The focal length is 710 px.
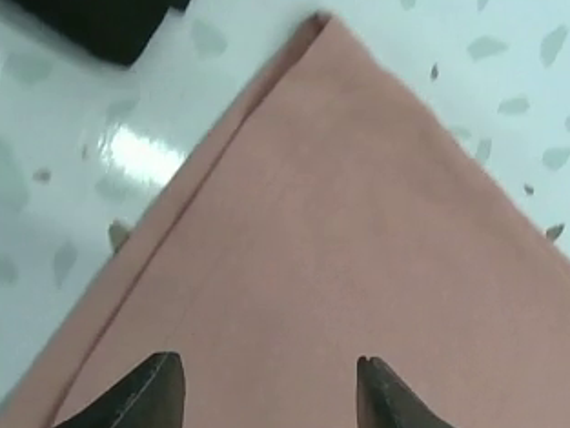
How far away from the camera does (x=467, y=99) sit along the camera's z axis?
27.4cm

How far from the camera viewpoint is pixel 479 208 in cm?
28.1

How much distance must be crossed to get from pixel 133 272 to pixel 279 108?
7.5cm

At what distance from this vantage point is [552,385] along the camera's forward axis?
0.993ft

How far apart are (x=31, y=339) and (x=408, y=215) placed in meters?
0.141

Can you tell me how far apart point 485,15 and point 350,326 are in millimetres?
130

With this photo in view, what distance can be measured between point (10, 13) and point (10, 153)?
42 millimetres

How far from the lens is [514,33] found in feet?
0.918

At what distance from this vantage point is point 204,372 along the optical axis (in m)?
0.247

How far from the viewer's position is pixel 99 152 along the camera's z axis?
22.9 centimetres

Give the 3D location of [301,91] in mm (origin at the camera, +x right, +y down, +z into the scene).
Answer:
(6, -42, 250)

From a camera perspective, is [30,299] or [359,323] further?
[359,323]

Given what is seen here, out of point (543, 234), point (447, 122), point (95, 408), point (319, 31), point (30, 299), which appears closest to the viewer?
point (95, 408)

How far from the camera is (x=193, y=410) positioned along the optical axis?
0.247m

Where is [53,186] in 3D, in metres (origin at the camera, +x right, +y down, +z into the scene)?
(-0.072, -0.008, 0.225)

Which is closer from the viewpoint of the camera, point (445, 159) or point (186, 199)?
point (186, 199)

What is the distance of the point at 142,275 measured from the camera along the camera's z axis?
236 millimetres

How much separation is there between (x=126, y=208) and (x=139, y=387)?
12.3 centimetres

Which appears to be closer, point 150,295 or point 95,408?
point 95,408

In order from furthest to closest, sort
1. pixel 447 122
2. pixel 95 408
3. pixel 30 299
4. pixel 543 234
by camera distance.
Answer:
pixel 543 234 > pixel 447 122 > pixel 30 299 > pixel 95 408

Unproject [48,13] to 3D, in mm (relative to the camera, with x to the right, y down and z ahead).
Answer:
(-64, -54, 195)

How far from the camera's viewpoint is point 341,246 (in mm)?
261

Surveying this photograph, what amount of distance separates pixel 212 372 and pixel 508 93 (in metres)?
0.158
